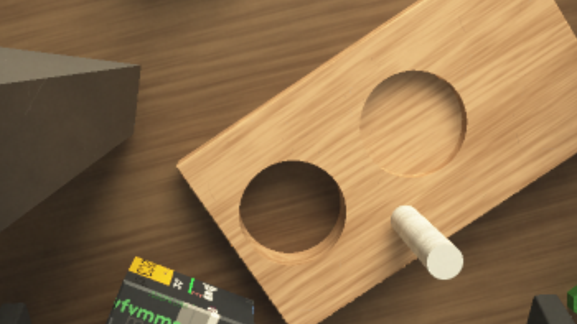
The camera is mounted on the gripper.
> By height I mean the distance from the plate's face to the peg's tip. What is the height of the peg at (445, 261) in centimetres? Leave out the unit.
4.2
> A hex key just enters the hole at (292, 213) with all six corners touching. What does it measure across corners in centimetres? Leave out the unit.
3.5
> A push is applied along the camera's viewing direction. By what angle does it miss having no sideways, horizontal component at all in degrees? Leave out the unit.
11
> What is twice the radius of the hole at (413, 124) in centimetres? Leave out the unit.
3.5
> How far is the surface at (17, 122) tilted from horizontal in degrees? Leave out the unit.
90
